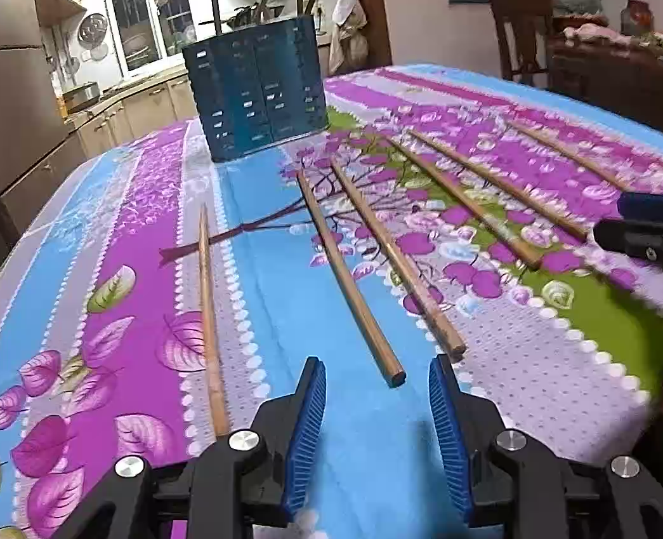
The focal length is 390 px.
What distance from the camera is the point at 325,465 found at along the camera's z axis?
0.132m

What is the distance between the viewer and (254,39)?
35.8 cm

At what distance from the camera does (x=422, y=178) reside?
299mm

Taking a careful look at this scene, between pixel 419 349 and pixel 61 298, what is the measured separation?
0.281 metres

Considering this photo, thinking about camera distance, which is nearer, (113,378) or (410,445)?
(410,445)

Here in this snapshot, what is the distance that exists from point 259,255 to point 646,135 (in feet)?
1.409

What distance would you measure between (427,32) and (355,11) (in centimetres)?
34.9

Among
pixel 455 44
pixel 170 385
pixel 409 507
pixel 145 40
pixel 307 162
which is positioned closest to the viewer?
pixel 409 507

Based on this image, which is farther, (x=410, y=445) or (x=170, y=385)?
(x=170, y=385)

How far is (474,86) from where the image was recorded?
1.765 feet

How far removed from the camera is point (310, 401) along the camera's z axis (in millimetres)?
104

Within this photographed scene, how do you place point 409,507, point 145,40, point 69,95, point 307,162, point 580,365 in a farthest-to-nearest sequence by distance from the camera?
point 145,40 > point 69,95 > point 307,162 > point 580,365 > point 409,507

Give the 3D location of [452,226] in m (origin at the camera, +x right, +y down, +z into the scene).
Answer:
(0.075, -0.027, 0.237)

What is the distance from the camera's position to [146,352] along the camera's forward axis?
19.8cm

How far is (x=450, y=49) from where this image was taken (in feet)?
5.236

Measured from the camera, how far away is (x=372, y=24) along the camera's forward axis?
145.1cm

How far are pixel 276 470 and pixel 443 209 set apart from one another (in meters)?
0.218

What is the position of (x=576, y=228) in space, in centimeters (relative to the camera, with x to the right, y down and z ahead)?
(15.1, -2.6, 20.7)

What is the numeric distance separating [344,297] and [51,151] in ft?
3.931

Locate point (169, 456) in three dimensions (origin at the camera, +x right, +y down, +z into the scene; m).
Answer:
(-0.072, 0.080, 0.144)

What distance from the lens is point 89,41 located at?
2498 millimetres

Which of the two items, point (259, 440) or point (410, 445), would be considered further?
point (410, 445)

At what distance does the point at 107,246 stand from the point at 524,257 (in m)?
0.337
